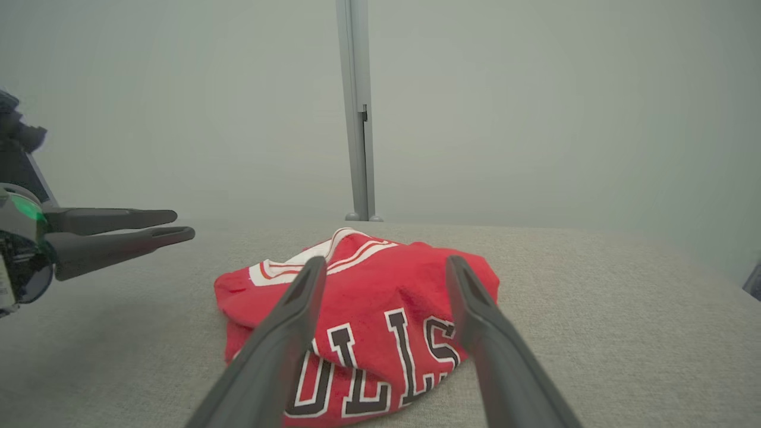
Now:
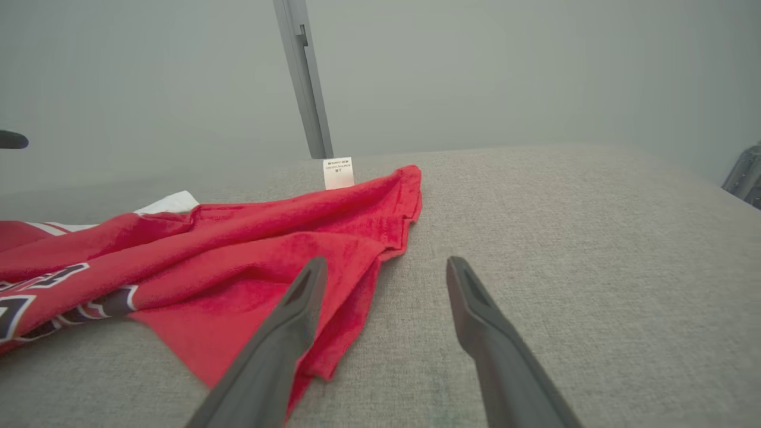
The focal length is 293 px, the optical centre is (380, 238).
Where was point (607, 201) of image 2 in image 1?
[634, 296]
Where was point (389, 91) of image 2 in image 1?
[432, 164]
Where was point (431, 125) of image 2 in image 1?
[468, 195]
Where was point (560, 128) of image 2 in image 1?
[590, 208]
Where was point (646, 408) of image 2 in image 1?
out of view
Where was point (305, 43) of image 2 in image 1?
[366, 118]
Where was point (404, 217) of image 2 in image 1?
hidden
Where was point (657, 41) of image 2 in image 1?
[683, 140]
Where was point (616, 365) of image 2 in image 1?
out of view
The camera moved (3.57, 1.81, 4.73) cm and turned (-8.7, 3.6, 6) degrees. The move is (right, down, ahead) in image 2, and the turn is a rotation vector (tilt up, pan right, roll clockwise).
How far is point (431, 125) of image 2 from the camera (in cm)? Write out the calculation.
In image 1: (468, 195)
Lens distortion: small
Corrected for the turn = (468, 195) rotated by (8.7, -3.6, -6) degrees = (444, 141)
Disparity in y = 141 - 125 = 16 px
Pixels from centre = 141 - 238 = -97 px
Depth = (focal length * move down - pixels from centre * move ahead) / disparity = (293 * 1.81 - (-97) * 4.73) / 16 = (530.33 - (-458.81)) / 16 = 989.14 / 16 = 61.8 cm
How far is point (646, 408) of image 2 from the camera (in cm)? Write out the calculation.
In image 1: out of view, so can't triangulate
Estimated depth: about 11.4 cm
